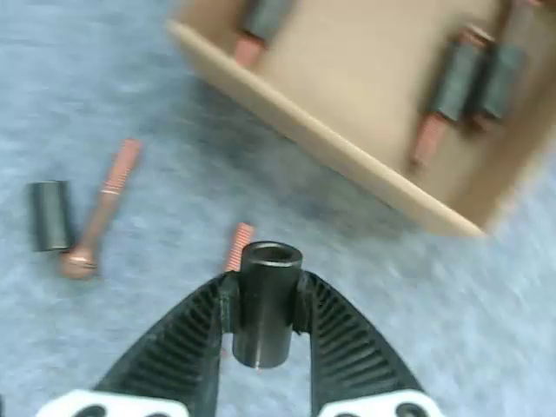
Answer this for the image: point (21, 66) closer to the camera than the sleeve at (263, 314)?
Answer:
no
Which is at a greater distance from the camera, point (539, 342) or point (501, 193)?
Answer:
point (539, 342)
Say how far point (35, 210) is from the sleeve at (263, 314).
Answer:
144 mm
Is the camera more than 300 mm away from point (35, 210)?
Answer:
no
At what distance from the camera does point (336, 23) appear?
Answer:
204 mm
